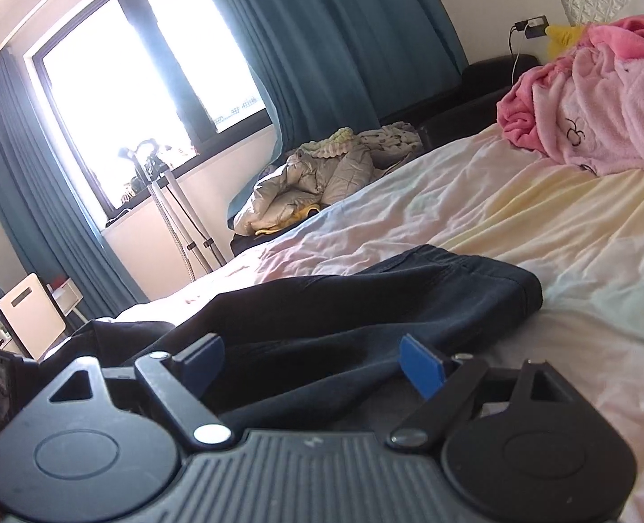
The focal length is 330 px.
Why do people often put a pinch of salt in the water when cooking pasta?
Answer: It seasons the pasta as it cooks, so it tastes better.
quick q: pixel 176,27 under 0.9 m from the cam? Yes or no?
Answer: no
Depth of pixel 373,178 from the viewer?
Answer: 1.2 m
Is pixel 253,52 or pixel 291,271 the nearer one?
Answer: pixel 291,271
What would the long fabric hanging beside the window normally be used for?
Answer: Blocking light and giving privacy
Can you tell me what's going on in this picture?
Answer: A black gripper with blue pads faces a bed with dark clothing laid across pastel bedding, with a pink blanket, a pile of clothes and a bright window behind it.
is the teal curtains located at 328,39 closer than 2 m to the camera
Yes or no?
Answer: yes
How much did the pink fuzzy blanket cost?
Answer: Can't tell from the photo
